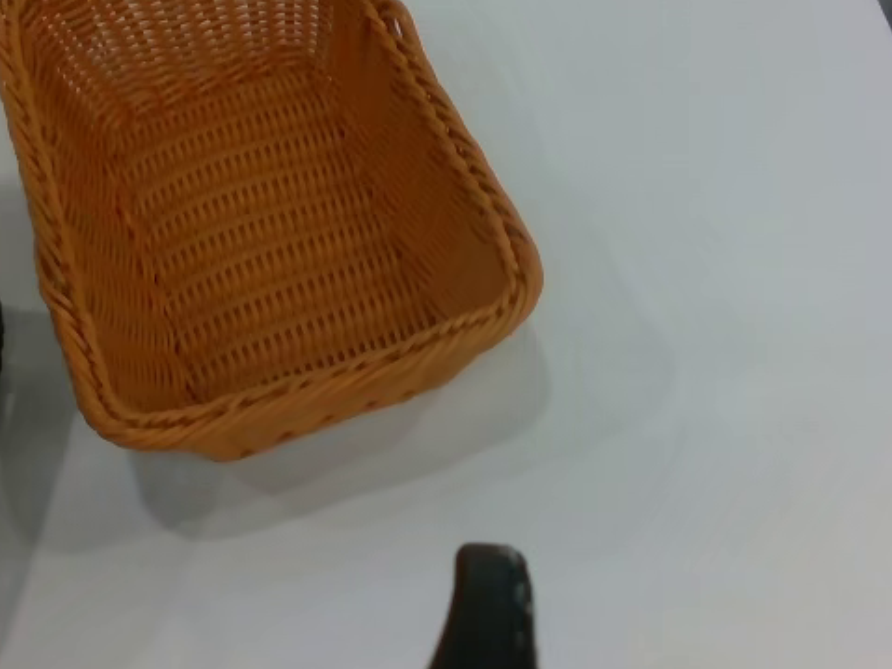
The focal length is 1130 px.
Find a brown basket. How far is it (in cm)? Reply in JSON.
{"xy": [283, 243], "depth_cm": 57.6}
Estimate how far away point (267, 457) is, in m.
0.520
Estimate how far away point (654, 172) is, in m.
0.601
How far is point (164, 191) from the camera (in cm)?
59.7
